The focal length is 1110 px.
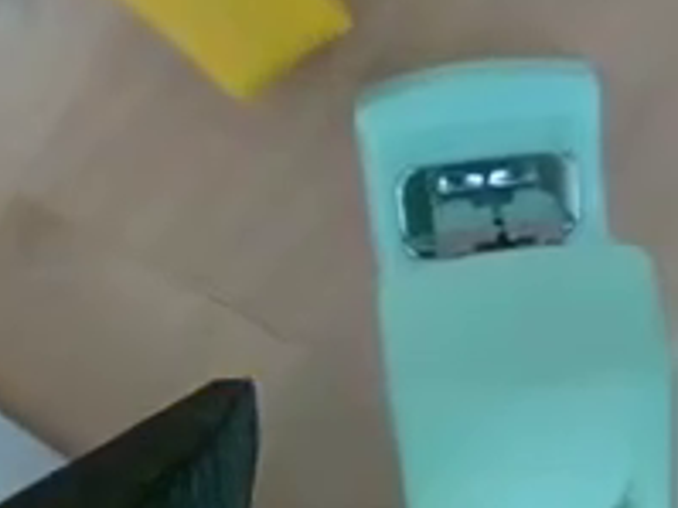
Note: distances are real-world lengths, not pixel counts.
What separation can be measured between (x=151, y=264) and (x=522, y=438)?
7.6 cm

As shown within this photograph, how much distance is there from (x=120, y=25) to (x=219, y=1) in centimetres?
2.8

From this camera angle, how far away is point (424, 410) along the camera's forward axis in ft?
0.345

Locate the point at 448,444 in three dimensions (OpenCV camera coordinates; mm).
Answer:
(11, 18, 105)

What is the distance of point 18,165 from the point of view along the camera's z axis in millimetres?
158

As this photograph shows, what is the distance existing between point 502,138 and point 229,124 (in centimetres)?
3.8

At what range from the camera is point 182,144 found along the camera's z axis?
15.6cm

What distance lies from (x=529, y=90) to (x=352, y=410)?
6.0 centimetres

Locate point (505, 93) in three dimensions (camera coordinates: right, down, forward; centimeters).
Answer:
(2.2, -2.1, 14.2)

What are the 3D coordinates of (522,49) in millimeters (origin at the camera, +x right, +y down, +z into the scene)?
(25, -28, 147)

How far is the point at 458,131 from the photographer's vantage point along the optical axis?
0.468 feet

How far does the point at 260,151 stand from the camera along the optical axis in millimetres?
155

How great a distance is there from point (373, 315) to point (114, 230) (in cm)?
3.9

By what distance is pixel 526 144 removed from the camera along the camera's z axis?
0.470 ft

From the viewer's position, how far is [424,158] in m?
0.143

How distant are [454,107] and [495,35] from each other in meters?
0.013

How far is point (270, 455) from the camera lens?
17.8 cm

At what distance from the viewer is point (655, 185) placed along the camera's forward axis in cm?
15.4
